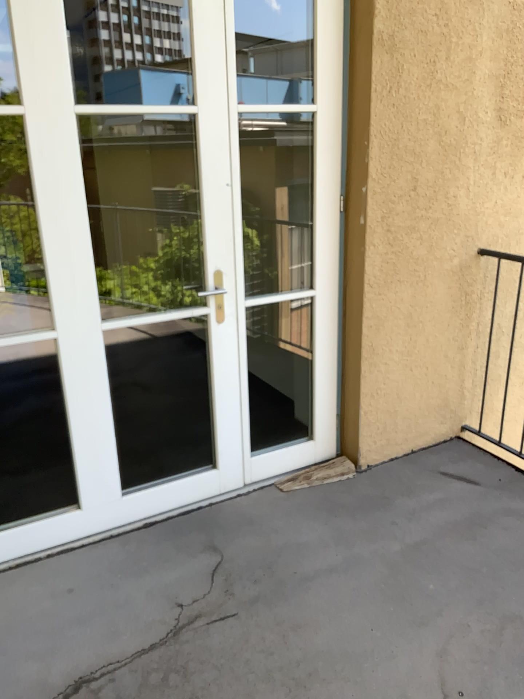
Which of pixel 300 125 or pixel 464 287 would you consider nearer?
pixel 300 125

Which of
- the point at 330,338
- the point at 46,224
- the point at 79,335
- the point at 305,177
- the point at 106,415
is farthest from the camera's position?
the point at 330,338

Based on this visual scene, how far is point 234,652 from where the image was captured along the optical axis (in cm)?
189

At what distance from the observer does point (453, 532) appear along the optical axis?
7.95ft

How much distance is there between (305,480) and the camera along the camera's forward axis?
9.41 feet

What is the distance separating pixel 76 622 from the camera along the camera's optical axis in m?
2.04

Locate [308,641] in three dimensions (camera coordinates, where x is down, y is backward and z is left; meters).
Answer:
(0.99, -1.92, -0.16)

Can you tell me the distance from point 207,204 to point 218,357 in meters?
0.66

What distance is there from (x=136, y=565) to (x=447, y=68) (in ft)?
8.04

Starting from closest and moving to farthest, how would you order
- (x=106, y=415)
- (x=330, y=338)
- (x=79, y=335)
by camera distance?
(x=79, y=335)
(x=106, y=415)
(x=330, y=338)

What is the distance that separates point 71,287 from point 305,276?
3.58 feet

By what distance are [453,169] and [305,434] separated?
1.46 metres

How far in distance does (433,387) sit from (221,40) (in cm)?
193

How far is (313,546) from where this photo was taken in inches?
93.3

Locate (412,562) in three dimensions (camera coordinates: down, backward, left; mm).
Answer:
(852, -2258, -585)

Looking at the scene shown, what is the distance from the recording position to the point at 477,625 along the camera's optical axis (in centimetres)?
196

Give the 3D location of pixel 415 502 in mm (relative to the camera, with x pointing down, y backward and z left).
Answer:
(723, -2631, -693)

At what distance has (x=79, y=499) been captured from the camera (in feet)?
8.09

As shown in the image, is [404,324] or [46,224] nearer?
[46,224]

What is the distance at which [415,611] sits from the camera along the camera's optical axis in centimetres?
203

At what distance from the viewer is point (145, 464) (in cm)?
260

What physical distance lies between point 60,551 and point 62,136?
5.35 feet

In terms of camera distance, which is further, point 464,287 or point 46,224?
point 464,287
